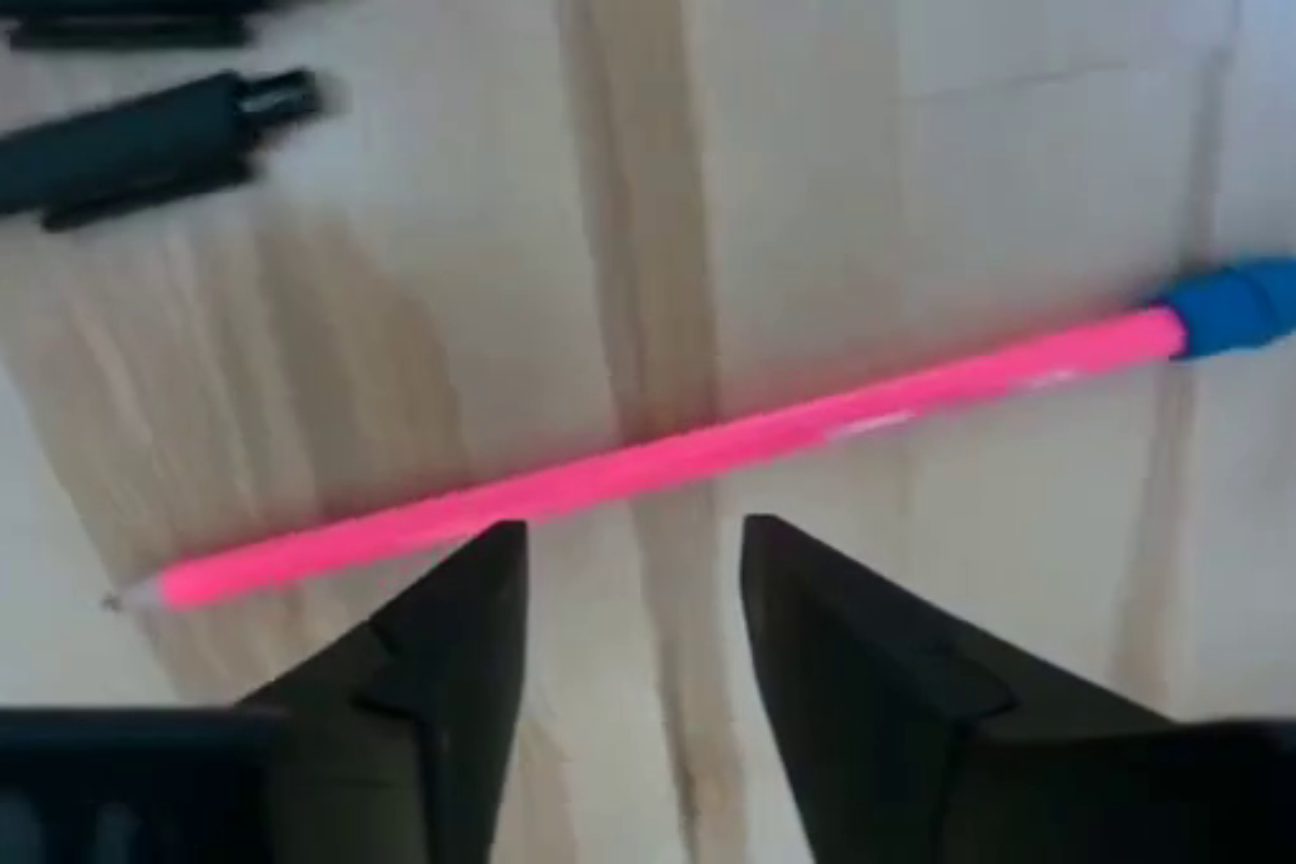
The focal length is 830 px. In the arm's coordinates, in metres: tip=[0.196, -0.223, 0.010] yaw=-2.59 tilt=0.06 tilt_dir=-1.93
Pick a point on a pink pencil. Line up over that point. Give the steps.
Pink pencil: at (634, 458)
Where the gripper would land: (625, 506)
Error right in the image ≈ 0.001 m
Error up in the image ≈ 0.008 m
Image right, in the arm's axes = (cos(yaw), sin(yaw)) = (cos(-2.59), sin(-2.59)) = (-0.852, -0.524)
Image up, in the arm's axes = (-sin(yaw), cos(yaw)) = (0.524, -0.852)
Move = error right × image right + error up × image up = 0.001 × (-0.852, -0.524) + 0.008 × (0.524, -0.852) = (0.003, -0.007) m
Goal = tip + move = (0.196, -0.223) + (0.003, -0.007) = (0.199, -0.230) m
Length of the move = √(0.003² + (-0.007)²) = 0.008 m
Lined up to begin with (within 0.02 m)? 0.008 < 0.02, so yes
